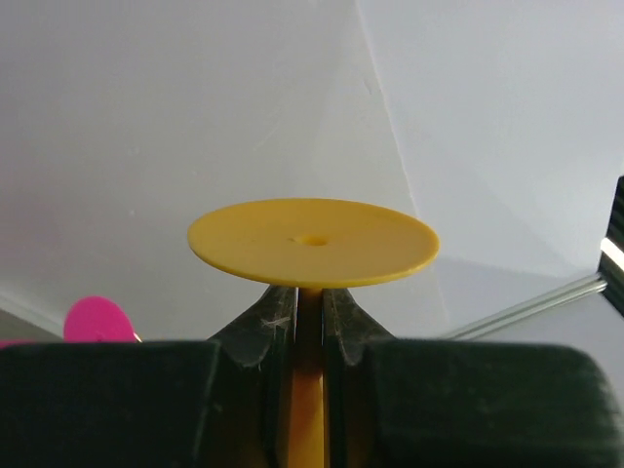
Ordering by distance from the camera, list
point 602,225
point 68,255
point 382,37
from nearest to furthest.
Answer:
point 382,37, point 68,255, point 602,225

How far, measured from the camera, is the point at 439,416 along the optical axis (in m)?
0.031

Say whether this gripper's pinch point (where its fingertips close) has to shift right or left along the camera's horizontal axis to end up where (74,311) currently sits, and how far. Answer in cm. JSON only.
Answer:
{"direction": "left", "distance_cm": 19.0}

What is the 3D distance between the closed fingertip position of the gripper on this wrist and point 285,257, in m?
0.050

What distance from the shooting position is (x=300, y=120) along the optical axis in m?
0.457

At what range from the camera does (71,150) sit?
41.7 centimetres

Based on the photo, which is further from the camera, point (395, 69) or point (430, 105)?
point (430, 105)

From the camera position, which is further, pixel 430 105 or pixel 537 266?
pixel 537 266

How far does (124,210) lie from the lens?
19.16 inches

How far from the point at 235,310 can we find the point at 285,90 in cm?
40.8

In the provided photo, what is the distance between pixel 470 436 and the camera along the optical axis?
0.030 m

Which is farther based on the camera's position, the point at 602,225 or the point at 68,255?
the point at 602,225

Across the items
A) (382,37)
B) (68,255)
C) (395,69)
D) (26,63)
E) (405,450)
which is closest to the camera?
(405,450)

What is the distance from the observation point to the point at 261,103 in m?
0.432

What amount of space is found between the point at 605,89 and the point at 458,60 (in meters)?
0.251

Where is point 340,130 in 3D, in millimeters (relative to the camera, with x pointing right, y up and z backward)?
(36, 132, -480)

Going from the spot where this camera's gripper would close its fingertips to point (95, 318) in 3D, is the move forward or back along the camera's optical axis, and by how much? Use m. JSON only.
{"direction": "forward", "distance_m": 0.174}

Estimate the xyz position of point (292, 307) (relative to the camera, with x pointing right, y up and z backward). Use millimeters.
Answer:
(-6, -20, -105)

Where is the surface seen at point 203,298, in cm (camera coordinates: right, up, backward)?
(-18.3, -10.6, -64.3)

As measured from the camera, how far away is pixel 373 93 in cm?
45.5

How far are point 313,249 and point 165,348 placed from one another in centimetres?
7.5

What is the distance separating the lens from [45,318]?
57.5cm

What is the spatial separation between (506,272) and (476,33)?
0.527m

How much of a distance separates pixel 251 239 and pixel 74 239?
48.9 centimetres

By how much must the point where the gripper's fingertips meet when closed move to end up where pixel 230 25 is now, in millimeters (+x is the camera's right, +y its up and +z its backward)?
(-77, 221, -219)

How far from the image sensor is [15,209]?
45.0 centimetres

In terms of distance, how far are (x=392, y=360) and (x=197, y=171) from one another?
0.471m
